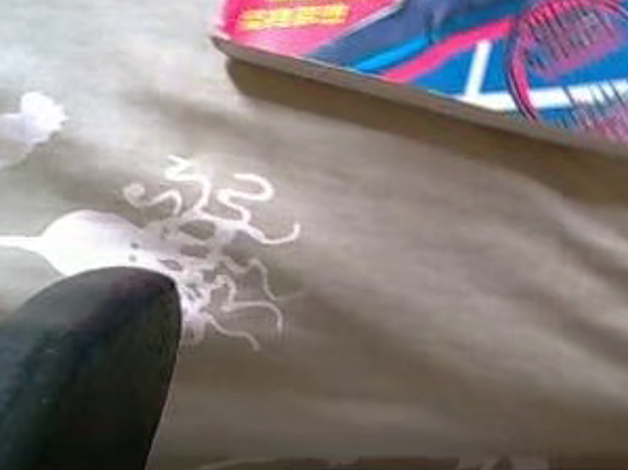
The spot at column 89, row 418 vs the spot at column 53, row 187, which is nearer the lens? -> the spot at column 89, row 418
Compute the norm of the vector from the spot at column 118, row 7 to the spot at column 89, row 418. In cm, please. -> 14.7 cm
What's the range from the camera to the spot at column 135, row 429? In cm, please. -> 8.9 cm
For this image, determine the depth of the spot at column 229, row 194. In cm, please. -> 19.8 cm
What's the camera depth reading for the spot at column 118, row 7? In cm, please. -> 20.3 cm
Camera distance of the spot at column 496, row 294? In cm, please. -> 18.9 cm
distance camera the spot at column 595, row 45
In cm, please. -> 17.9 cm
